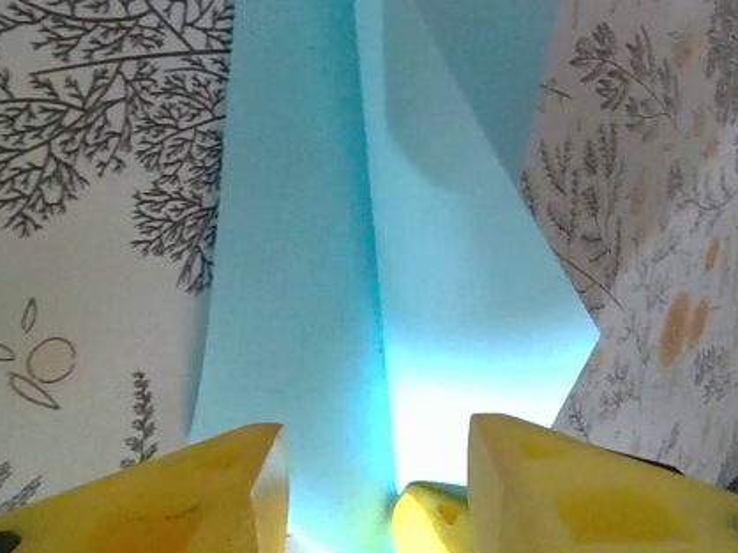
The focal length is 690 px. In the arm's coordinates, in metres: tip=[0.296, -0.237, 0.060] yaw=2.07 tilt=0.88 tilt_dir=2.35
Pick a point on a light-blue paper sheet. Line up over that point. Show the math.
Light-blue paper sheet: at (392, 299)
Going straight down, the gripper lands at: (184, 355)
Error right in the image ≈ 0.050 m
Error up in the image ≈ -0.003 m
Image right, in the arm's axes = (cos(yaw), sin(yaw)) = (cos(2.07), sin(2.07)) = (-0.479, 0.878)
Image up, in the arm's axes = (-sin(yaw), cos(yaw)) = (-0.878, -0.479)
Move = error right × image right + error up × image up = 0.050 × (-0.479, 0.878) + (-0.003) × (-0.878, -0.479) = (-0.021, 0.045) m
Target = tip + move = (0.296, -0.237) + (-0.021, 0.045) = (0.275, -0.192) m
Length of the move = √((-0.021)² + 0.045²) = 0.050 m
Lined up already (within 0.02 m)? 0.050 ≥ 0.02, so no
